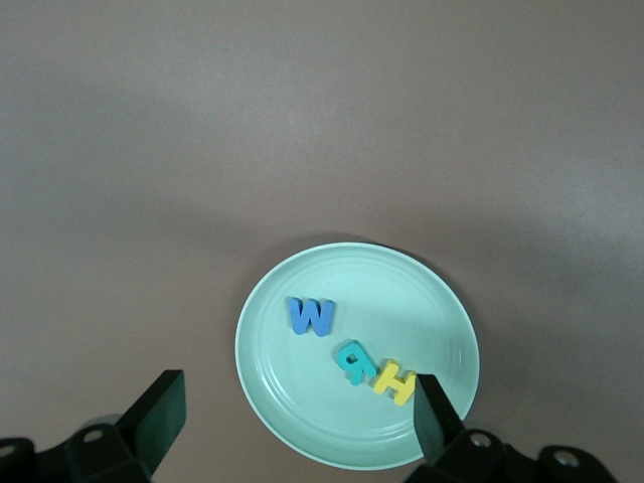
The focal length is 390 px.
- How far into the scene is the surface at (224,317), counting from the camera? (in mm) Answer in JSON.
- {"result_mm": 360}
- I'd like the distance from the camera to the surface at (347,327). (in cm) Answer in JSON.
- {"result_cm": 33.6}
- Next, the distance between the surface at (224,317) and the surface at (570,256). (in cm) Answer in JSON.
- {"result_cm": 29.5}
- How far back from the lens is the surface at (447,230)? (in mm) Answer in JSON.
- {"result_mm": 312}
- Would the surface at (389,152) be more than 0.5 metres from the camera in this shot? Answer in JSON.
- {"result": false}
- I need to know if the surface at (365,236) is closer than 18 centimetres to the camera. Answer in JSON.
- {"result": false}
